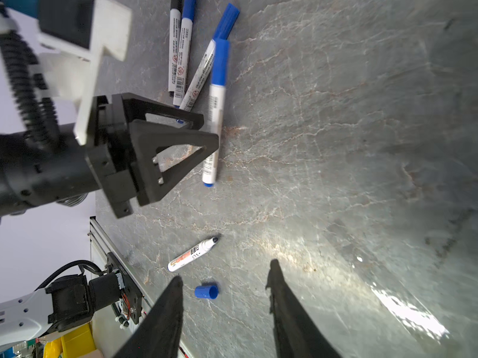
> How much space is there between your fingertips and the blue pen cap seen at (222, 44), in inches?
7.8
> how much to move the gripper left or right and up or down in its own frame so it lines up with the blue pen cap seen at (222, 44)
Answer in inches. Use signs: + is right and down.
(-0.1, -4.1)
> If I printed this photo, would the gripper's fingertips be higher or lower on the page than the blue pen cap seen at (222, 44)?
lower
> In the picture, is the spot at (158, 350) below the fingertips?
yes
